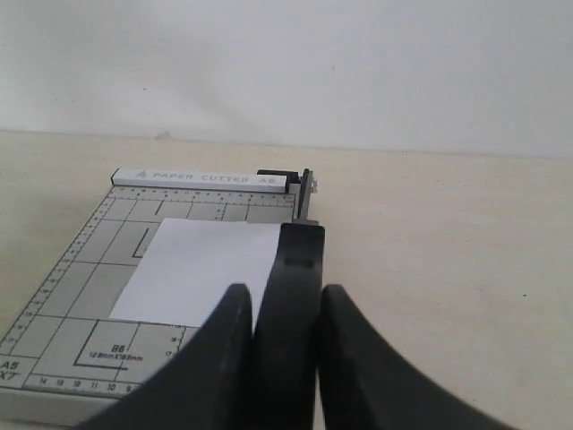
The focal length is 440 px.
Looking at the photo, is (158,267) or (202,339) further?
(158,267)

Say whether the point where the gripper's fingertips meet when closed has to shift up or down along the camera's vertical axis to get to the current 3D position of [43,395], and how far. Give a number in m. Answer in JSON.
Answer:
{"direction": "down", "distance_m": 0.078}

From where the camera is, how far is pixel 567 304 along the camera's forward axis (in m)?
0.342

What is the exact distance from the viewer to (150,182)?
413 millimetres

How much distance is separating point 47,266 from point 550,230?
0.452 meters

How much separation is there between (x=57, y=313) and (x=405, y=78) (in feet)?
1.313

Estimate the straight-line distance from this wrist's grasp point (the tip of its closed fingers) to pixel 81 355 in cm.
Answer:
20.0

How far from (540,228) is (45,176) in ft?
1.696

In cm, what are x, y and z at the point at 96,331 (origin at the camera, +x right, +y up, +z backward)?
(-11.9, -8.5, -28.0)

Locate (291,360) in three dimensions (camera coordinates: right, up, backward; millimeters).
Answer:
(1, -35, -95)

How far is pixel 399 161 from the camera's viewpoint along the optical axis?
52.4 centimetres

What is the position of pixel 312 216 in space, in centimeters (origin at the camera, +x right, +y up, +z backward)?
(2.8, -2.0, -43.7)

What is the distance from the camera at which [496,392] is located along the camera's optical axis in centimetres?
28.3

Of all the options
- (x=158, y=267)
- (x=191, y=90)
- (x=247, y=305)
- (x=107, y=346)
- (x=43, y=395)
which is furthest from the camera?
(x=191, y=90)

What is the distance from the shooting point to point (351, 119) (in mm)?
525

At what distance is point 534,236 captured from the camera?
0.408 meters

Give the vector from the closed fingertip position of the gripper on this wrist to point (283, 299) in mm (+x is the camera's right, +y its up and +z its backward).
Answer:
(0, 7, 15)

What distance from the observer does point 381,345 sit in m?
0.080

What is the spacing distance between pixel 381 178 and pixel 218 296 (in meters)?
0.259

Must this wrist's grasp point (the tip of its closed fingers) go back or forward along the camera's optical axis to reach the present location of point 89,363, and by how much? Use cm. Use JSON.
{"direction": "forward", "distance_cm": 14.1}

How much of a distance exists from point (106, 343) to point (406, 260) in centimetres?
24.4

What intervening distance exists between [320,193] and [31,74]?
38.4 centimetres

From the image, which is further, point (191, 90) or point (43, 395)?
point (191, 90)

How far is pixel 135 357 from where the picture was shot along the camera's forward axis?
10.40 inches

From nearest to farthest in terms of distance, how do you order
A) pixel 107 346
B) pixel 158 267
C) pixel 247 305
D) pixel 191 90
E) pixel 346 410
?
pixel 346 410 < pixel 247 305 < pixel 107 346 < pixel 158 267 < pixel 191 90

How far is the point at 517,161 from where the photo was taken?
520 millimetres

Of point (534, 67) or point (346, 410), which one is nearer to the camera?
point (346, 410)
